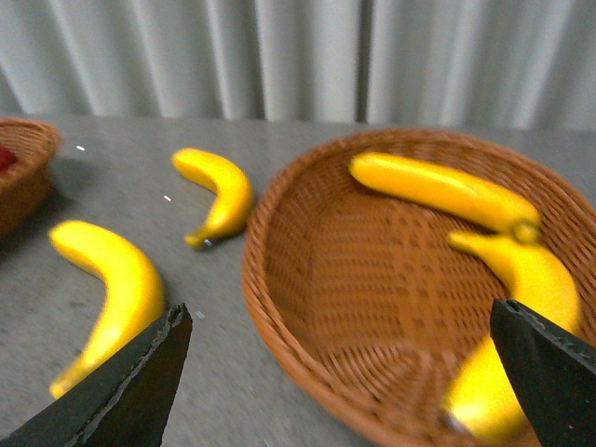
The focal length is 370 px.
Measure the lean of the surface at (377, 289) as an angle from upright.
About 89 degrees.
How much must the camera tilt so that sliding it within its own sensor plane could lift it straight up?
About 36 degrees.
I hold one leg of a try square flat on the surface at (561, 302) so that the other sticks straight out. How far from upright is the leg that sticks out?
About 2 degrees.
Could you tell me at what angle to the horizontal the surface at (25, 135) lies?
About 55 degrees.
